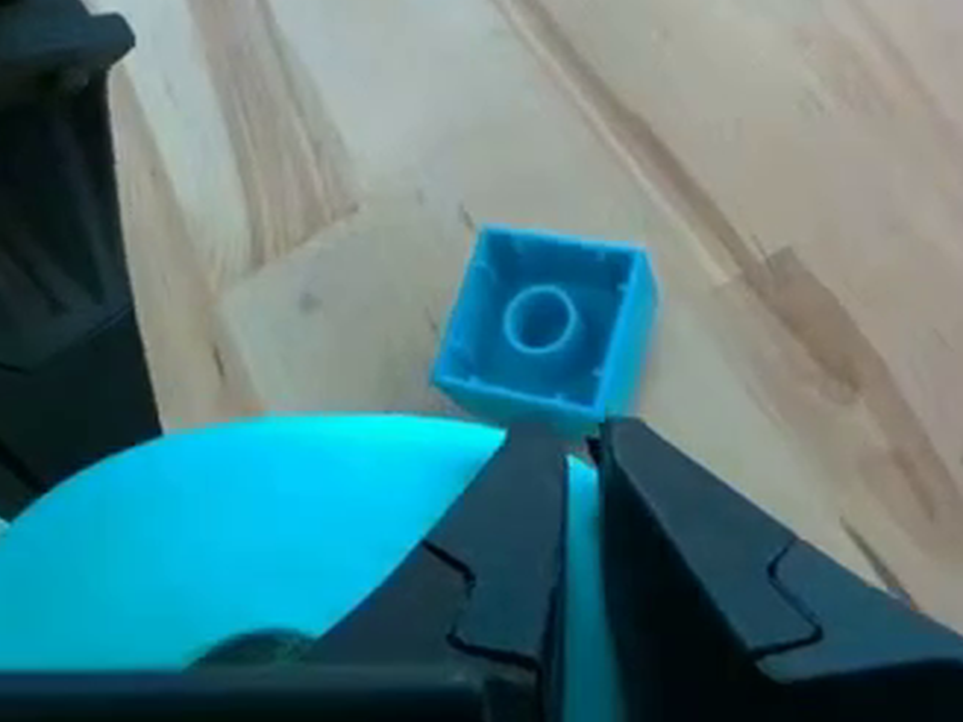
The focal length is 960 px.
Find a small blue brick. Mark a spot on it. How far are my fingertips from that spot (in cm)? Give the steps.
Where the fingertips would meet: pixel (598, 479), depth ~ 10.9 cm
Small blue brick: pixel (553, 312), depth ~ 16.8 cm
Forward = object depth - fingertip depth = 16.8 - 10.9 = 5.9 cm
Right of the fingertips ~ -0.2 cm
Down from the fingertips ~ -1.9 cm
Straight-line distance = sqrt(forward**2 + right**2 + down**2) = sqrt(5.9**2 + (-0.2)**2 + (-1.9)**2) = 6.2 cm
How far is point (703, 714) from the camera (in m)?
0.07
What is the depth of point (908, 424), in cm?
15.7
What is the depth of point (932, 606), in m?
0.15
